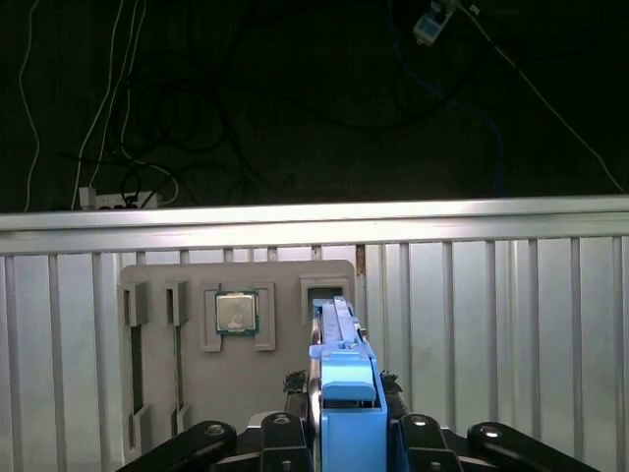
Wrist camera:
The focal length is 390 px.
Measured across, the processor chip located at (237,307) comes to 3.5 cm.
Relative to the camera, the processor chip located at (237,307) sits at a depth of 33.1 cm.
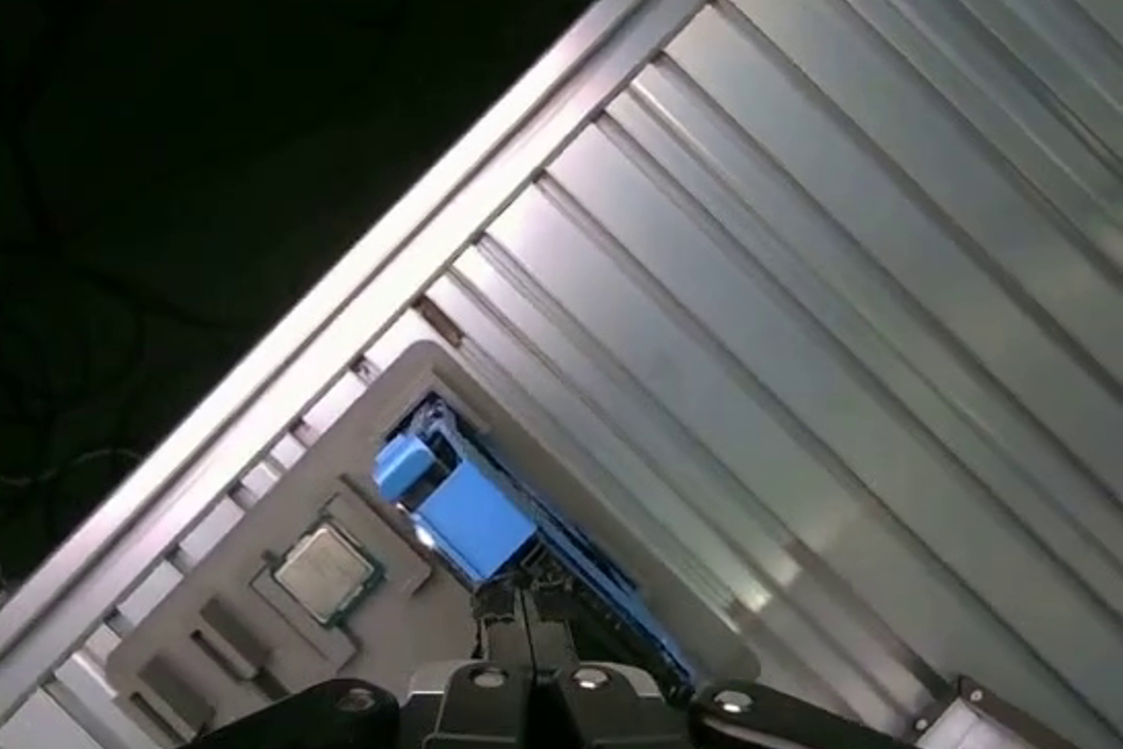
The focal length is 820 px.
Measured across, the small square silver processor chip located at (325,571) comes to 3.4 cm.
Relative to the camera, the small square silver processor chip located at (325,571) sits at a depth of 34.8 cm.
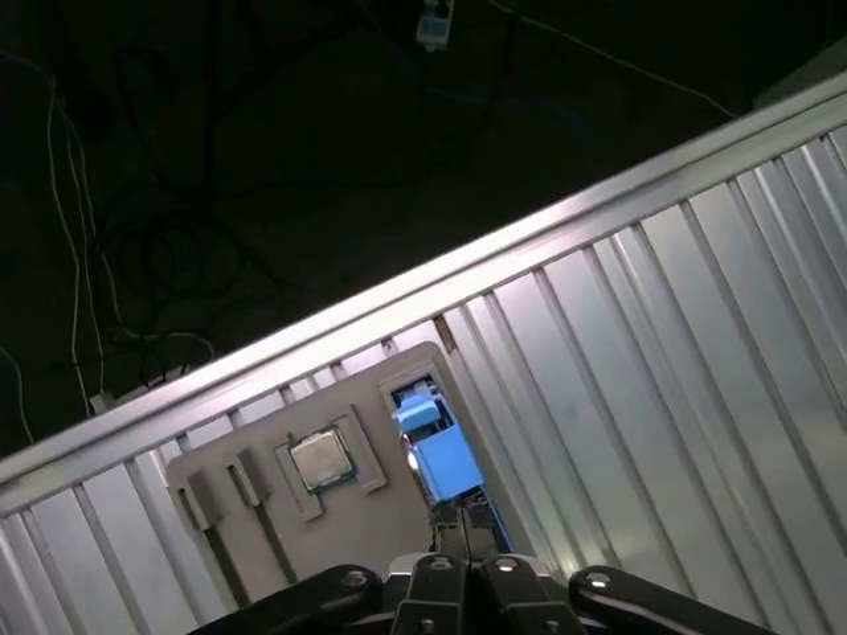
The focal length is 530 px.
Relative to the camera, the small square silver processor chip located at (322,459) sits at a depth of 34.8 cm.
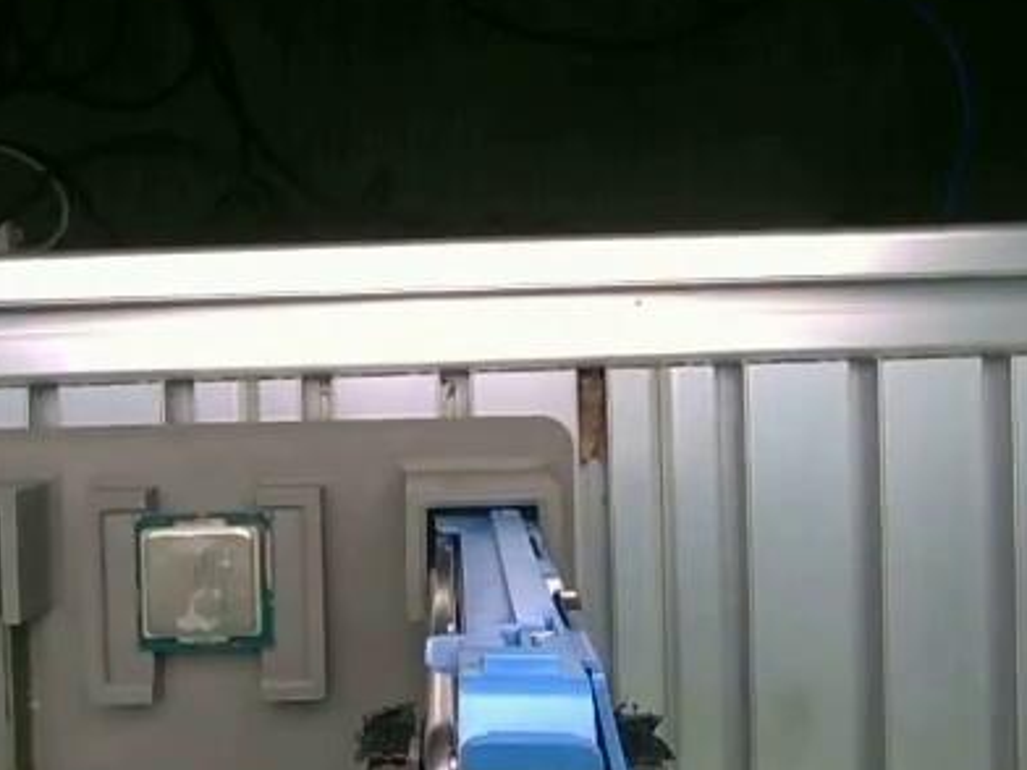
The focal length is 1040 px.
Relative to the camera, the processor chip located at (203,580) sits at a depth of 28.1 cm.
